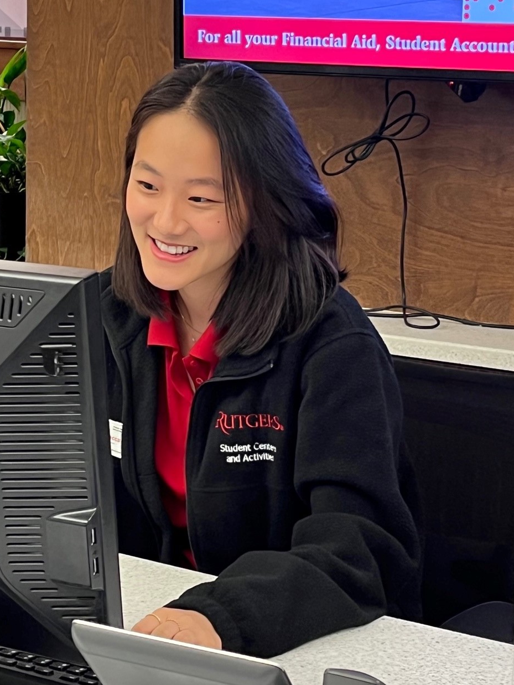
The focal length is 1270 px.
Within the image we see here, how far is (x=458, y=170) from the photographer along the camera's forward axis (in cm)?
262

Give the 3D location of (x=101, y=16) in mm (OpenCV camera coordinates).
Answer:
(-350, -733, 2877)

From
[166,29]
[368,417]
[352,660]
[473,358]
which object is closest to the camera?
[352,660]

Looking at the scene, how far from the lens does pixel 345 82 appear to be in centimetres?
269

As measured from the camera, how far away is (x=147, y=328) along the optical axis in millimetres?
1652

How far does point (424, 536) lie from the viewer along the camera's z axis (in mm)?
1667

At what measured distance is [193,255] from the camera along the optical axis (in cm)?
154

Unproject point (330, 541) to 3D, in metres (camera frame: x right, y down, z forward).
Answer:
(0.08, 0.21, 1.35)

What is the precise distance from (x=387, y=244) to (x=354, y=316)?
116 centimetres

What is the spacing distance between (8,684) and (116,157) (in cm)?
193

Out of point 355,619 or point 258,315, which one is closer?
point 355,619

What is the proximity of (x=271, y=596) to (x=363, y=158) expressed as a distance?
1.60 m

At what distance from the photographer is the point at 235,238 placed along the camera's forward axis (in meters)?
1.55

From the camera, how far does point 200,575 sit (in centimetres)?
145

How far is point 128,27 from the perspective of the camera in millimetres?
2855

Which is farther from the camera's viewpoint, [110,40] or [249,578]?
[110,40]

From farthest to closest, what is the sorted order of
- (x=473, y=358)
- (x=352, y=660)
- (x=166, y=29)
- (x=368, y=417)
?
(x=166, y=29)
(x=473, y=358)
(x=368, y=417)
(x=352, y=660)

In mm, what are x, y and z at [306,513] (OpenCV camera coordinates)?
(60, 209, 1553)

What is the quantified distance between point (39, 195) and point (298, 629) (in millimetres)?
1961

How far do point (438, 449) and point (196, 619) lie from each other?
0.60 m

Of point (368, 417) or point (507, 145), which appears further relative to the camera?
point (507, 145)

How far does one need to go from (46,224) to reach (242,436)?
160cm

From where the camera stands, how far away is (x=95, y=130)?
293 cm
